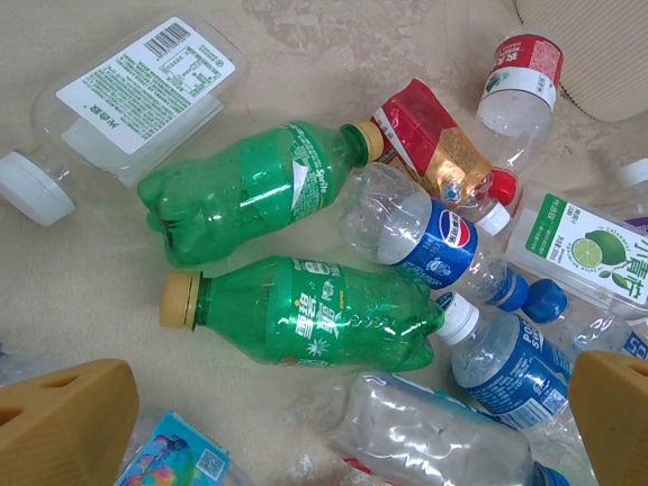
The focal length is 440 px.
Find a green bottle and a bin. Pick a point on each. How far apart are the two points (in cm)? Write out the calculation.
Green bottle: at (316, 311), depth ≈ 23.0 cm
Bin: at (630, 25), depth ≈ 40.4 cm
Difference in the image plane ≈ 36.1 cm
Depth difference = 40.4 - 23.0 = 17.4 cm
Straight-line distance = √(difference in the image plane² + depth difference²) = √(36.1² + 17.4²) = 40.1 cm
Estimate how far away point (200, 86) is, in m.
0.272
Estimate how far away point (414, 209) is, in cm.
27.5
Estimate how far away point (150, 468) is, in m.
0.186
